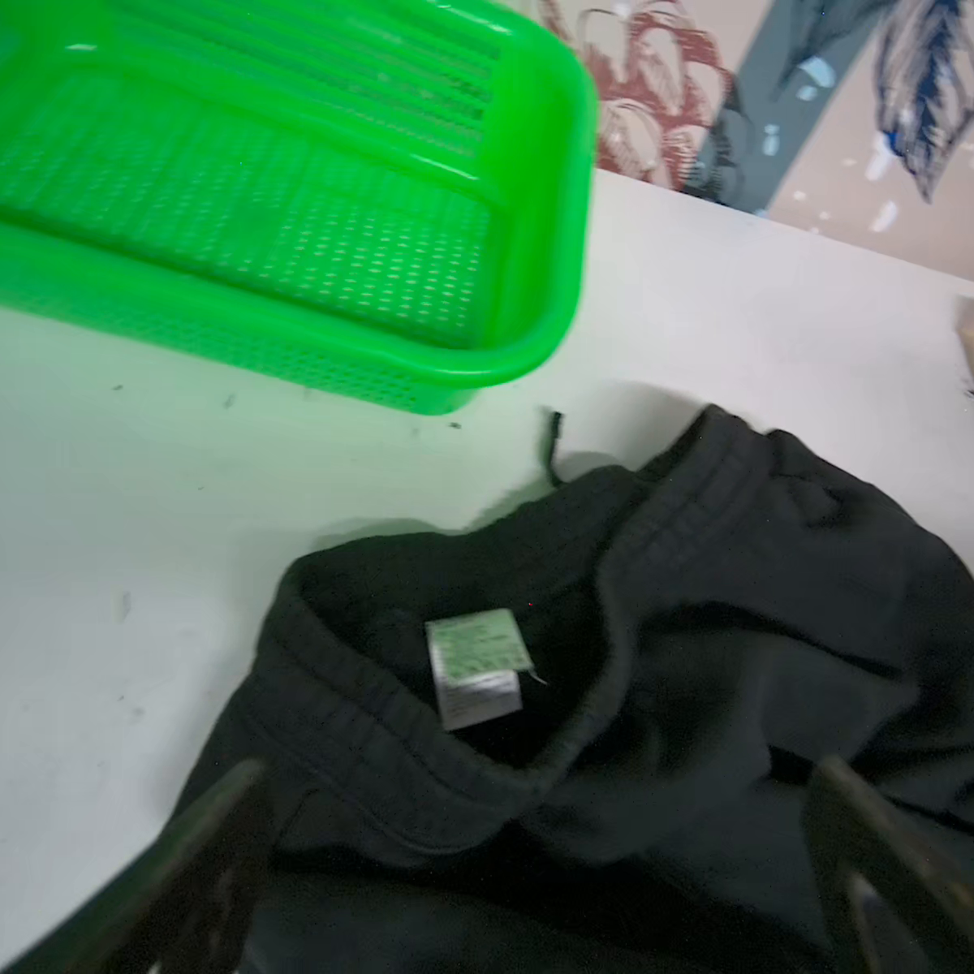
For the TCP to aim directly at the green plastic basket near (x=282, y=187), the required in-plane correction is 16.1 cm left and 8.4 cm up.
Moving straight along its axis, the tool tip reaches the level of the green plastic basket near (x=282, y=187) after 33.9 cm.
